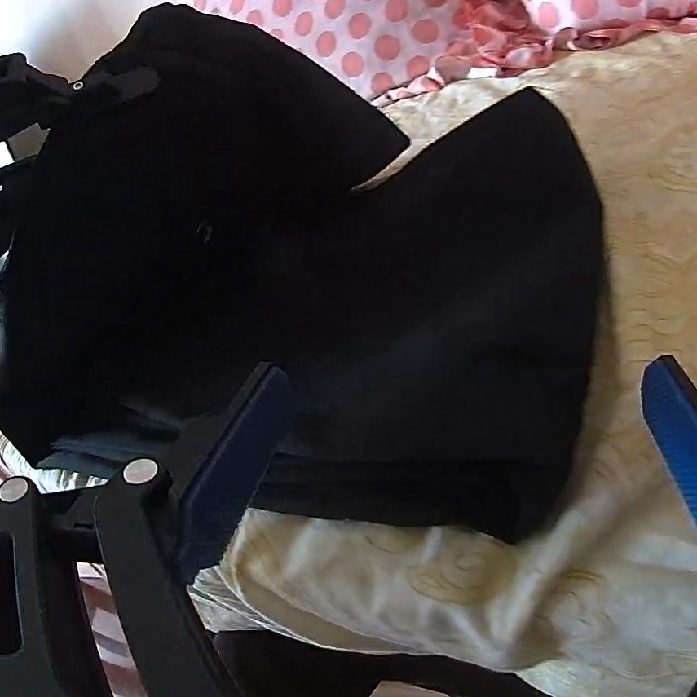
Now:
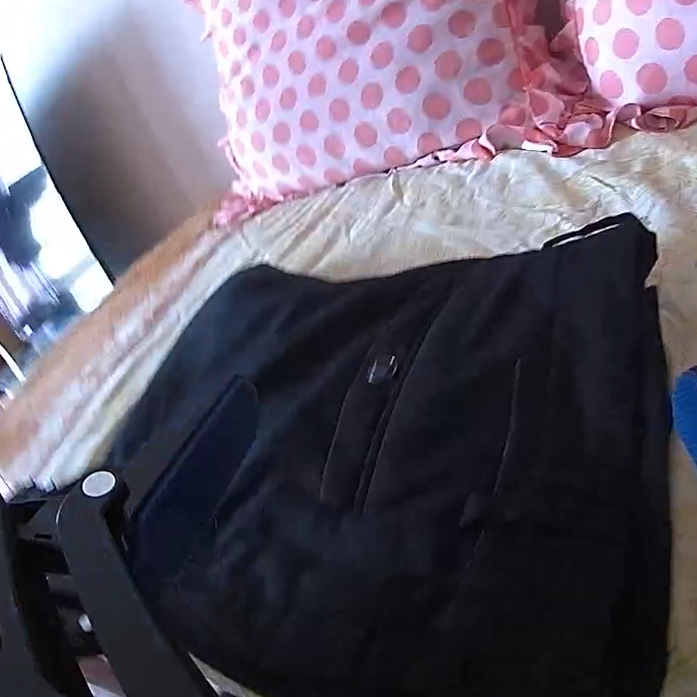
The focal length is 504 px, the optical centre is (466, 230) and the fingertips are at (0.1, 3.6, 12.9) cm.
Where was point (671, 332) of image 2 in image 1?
[608, 177]
